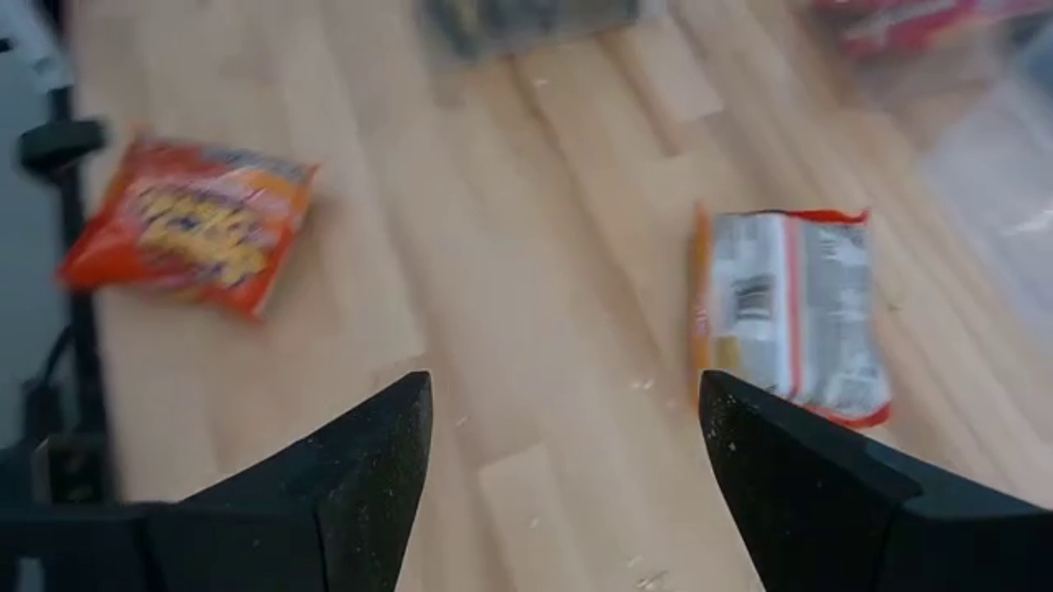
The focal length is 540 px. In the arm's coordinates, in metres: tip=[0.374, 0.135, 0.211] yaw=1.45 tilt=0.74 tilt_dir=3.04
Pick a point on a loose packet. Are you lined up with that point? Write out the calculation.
Loose packet: at (790, 314)
Going straight down, the gripper lands at: (547, 468)
Offset right in the picture ≈ 0.145 m
Offset up in the picture ≈ 0.084 m
Picture right, in the arm's axes = (cos(yaw), sin(yaw)) = (cos(1.45), sin(1.45)) = (0.121, 0.993)
Picture up, in the arm's axes = (-sin(yaw), cos(yaw)) = (-0.993, 0.121)
Move = offset right × picture right + offset up × picture up = 0.145 × (0.121, 0.993) + 0.084 × (-0.993, 0.121) = (-0.066, 0.154) m
New position = tip + move = (0.374, 0.135) + (-0.066, 0.154) = (0.308, 0.289) m
Length of the move = √((-0.066)² + 0.154²) = 0.168 m
Lined up (within 0.02 m)? 0.168 ≥ 0.02, so no
